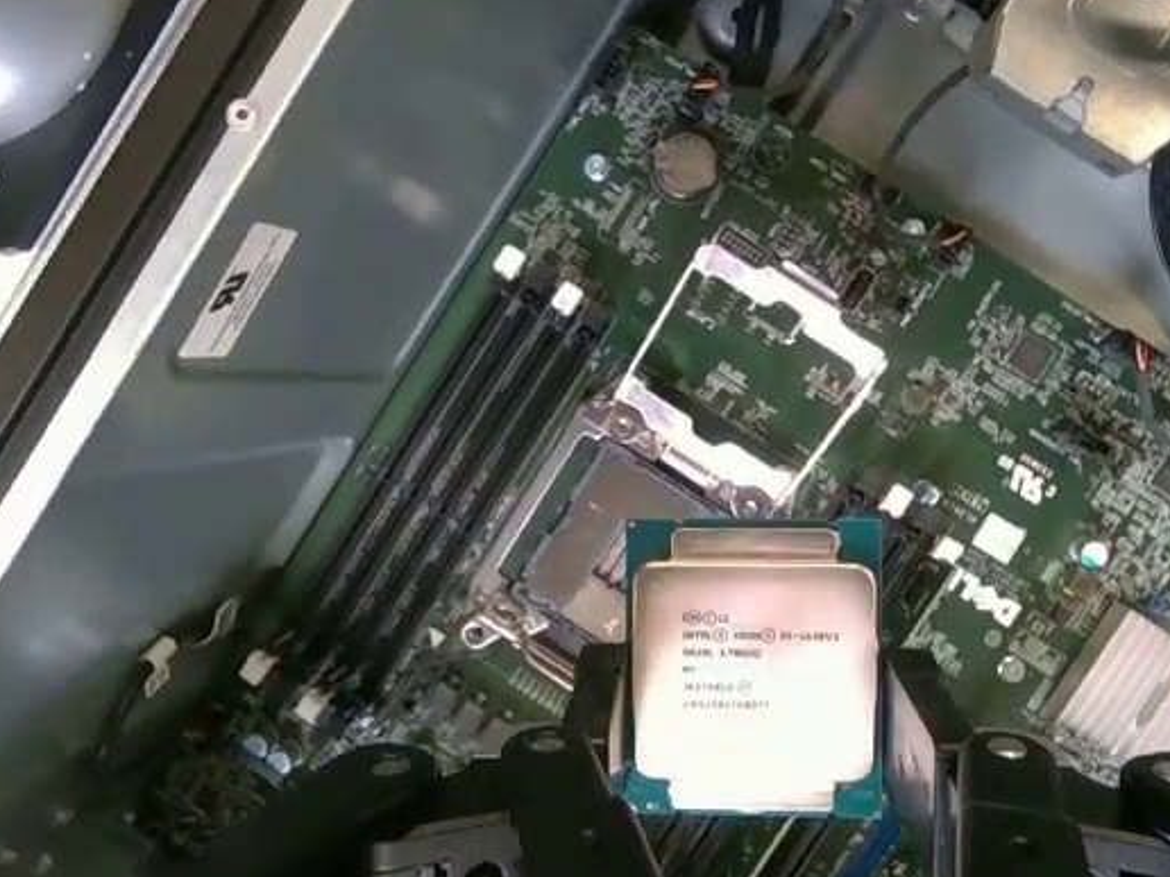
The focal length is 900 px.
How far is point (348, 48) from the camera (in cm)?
14.1
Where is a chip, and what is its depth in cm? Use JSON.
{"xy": [1032, 356], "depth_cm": 27.7}
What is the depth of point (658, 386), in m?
0.28
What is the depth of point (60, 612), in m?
0.19
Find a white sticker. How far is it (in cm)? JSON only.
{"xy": [241, 288], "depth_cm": 17.1}
